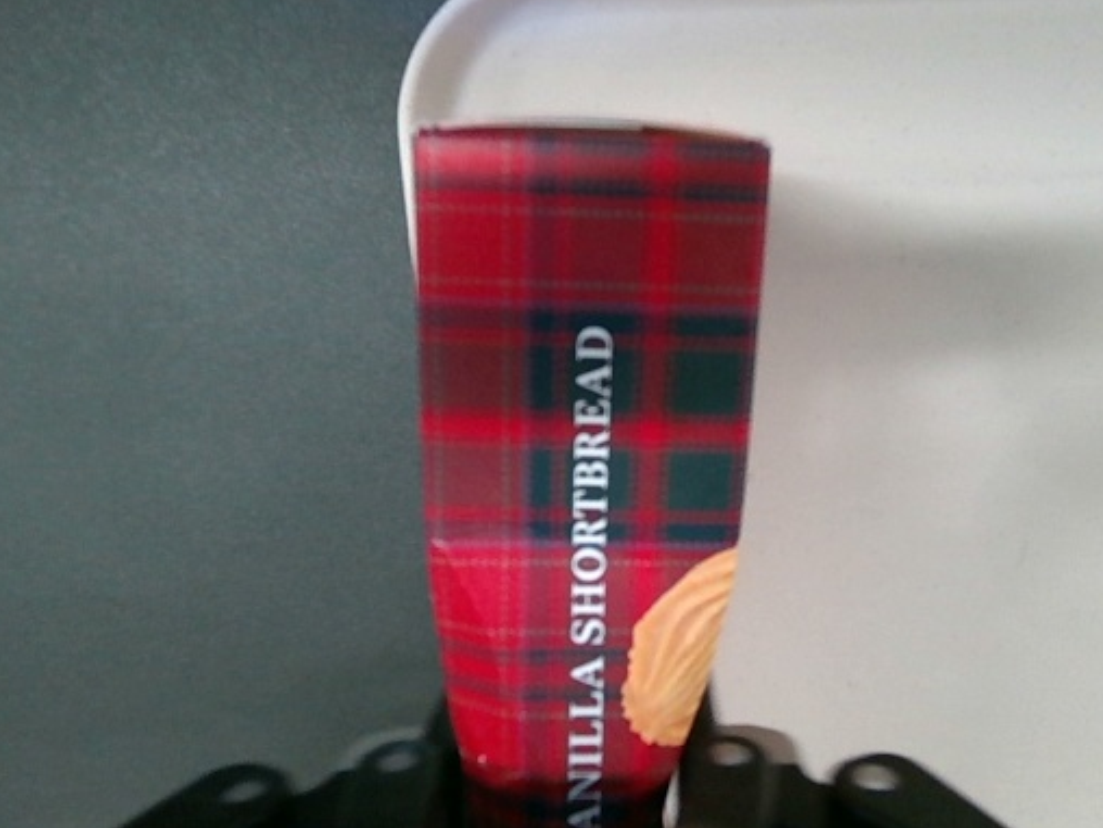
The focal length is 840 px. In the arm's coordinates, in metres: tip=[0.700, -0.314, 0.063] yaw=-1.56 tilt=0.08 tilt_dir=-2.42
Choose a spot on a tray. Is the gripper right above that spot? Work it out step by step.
Tray: at (1047, 277)
Spot straight below the gripper: (577, 678)
Offset right in the image ≈ 0.118 m
Offset up in the image ≈ 0.071 m
Image right, in the arm's axes = (cos(yaw), sin(yaw)) = (cos(-1.56), sin(-1.56)) = (0.011, -1.000)
Image up, in the arm's axes = (-sin(yaw), cos(yaw)) = (1.000, 0.011)
Move = offset right × image right + offset up × image up = 0.118 × (0.011, -1.000) + 0.071 × (1.000, 0.011) = (0.072, -0.117) m
Target = tip + move = (0.700, -0.314) + (0.072, -0.117) = (0.772, -0.431) m
Distance to move = √(0.072² + (-0.117)²) = 0.137 m
Lined up (within 0.02 m)? 0.137 ≥ 0.02, so no
